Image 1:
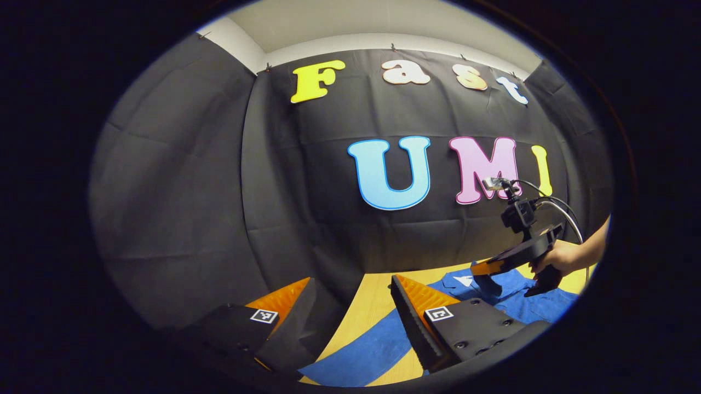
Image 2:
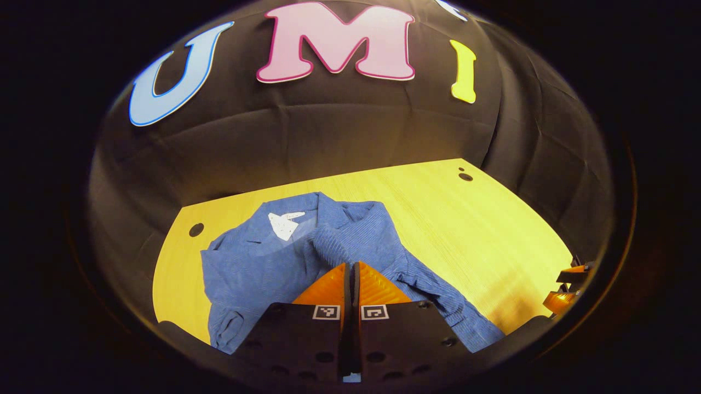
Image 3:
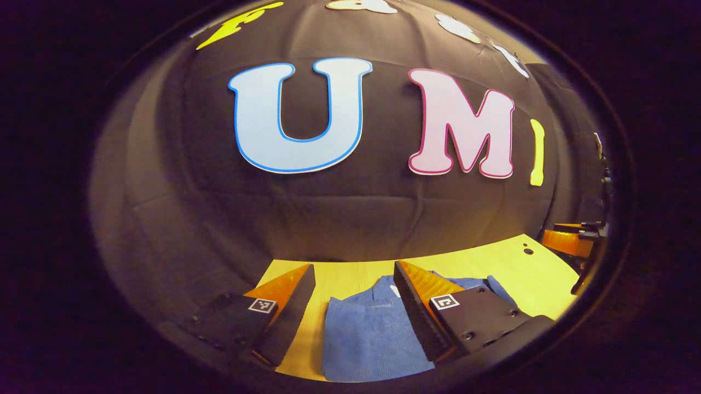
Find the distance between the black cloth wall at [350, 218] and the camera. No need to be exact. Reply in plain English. Roughly 47 cm.
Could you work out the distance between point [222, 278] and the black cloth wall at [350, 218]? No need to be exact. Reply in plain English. ~59 cm
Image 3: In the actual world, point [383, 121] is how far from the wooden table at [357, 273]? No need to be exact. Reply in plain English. Close to 48 cm.
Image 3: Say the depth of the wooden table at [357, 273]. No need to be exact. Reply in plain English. Roughly 49 cm from the viewpoint.
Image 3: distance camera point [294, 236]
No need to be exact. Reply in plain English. The depth is 50 cm.
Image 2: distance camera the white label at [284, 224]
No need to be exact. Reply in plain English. It's roughly 37 cm from the lens.
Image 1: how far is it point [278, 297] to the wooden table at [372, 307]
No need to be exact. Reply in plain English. I'd say 48 cm.
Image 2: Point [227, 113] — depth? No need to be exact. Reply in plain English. About 27 cm.
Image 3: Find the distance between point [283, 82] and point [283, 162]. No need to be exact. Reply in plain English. Around 21 cm.
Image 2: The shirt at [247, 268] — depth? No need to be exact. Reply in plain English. I'd estimate 26 cm.
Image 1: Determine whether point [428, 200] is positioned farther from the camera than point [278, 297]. Yes.
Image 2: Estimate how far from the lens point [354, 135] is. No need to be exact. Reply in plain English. Around 44 cm.
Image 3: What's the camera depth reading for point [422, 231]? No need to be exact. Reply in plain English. Maybe 50 cm.
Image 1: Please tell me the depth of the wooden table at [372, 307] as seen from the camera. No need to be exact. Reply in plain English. The camera is 45 cm from the wooden table at [372, 307].
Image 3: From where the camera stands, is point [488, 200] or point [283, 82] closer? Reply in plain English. Point [283, 82] is closer.
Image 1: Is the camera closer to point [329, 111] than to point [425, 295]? No.
